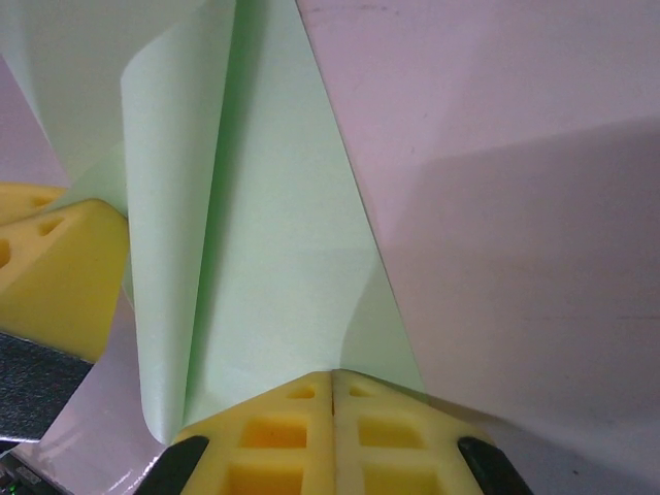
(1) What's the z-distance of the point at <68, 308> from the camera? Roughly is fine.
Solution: That's 10cm.
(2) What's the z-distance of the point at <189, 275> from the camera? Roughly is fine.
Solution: That's 10cm.
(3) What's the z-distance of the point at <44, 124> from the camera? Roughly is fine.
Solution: That's 12cm.
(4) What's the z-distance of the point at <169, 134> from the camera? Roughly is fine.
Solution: That's 8cm.
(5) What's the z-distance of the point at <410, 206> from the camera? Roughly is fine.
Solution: That's 7cm.
